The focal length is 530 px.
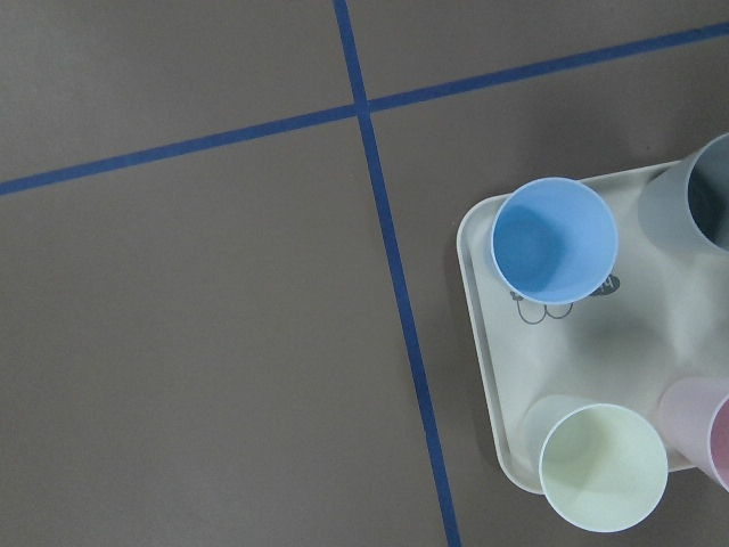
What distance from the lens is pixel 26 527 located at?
1.370 feet

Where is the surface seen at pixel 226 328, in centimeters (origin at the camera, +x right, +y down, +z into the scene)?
(-10.9, 4.1, 41.6)

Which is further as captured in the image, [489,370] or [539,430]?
[489,370]

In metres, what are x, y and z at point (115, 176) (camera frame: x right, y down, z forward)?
(-0.199, -0.080, 0.421)

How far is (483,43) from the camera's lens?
0.414 metres

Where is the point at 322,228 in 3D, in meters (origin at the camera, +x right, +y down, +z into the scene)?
(-0.033, -0.038, 0.415)

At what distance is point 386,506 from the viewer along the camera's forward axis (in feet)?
1.339

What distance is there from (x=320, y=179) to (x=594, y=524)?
30.2 centimetres

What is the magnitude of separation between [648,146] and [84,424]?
492mm

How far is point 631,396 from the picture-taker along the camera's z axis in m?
0.403

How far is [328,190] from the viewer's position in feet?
1.364

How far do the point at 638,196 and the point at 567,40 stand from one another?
133 mm

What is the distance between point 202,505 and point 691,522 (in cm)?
37.6

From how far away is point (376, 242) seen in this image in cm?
41.4

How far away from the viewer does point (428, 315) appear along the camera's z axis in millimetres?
411

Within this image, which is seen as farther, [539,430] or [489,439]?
[489,439]

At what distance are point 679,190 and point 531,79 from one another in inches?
5.73

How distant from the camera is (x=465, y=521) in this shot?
1.332 feet

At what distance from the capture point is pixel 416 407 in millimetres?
409

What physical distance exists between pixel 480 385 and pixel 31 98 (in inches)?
16.68

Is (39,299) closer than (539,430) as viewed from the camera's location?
No
